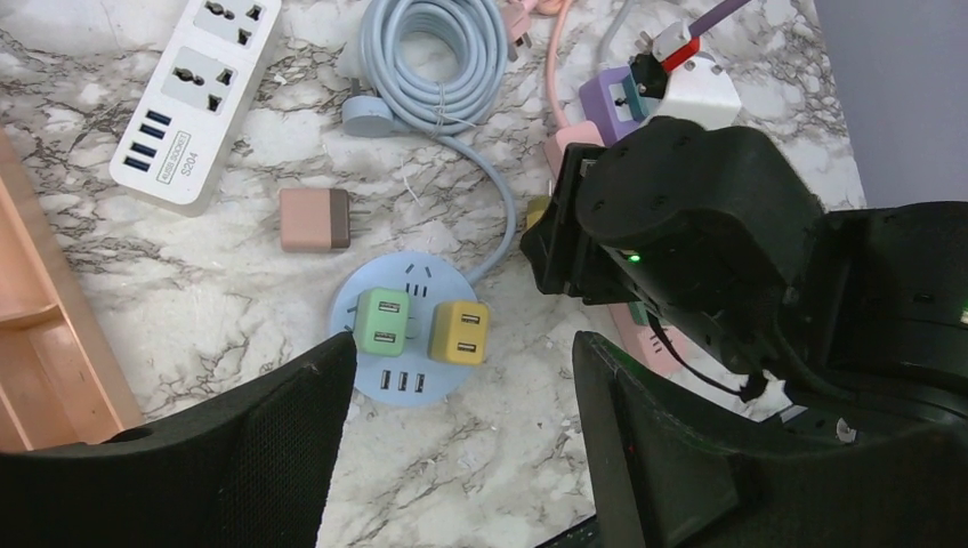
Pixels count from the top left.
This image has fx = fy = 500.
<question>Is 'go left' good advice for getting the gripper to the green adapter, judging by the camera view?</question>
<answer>Yes</answer>
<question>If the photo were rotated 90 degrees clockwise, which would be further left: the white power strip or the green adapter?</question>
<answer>The green adapter</answer>
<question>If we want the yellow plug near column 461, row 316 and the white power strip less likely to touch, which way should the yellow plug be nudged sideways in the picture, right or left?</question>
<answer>Right</answer>
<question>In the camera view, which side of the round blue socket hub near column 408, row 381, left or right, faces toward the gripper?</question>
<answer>Right</answer>
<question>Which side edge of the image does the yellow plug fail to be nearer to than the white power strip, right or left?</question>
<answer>Left</answer>
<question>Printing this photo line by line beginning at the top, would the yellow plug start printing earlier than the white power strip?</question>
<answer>No</answer>
